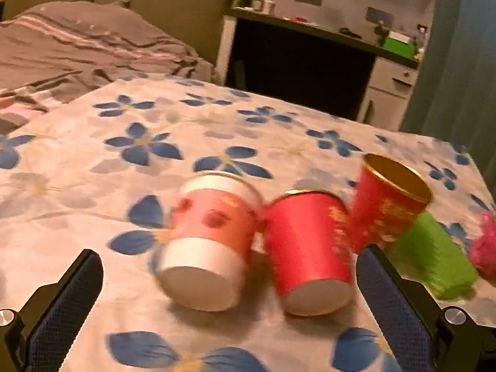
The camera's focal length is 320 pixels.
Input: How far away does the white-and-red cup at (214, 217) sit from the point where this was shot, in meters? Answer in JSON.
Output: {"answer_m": 0.204}
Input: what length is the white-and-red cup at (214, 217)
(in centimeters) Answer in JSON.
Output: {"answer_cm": 10.0}
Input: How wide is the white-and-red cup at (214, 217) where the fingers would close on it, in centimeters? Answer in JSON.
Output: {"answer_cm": 5.4}
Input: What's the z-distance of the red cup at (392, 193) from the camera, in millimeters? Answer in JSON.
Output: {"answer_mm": 247}
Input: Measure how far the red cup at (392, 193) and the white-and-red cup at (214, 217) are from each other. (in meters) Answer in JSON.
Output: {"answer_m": 0.154}
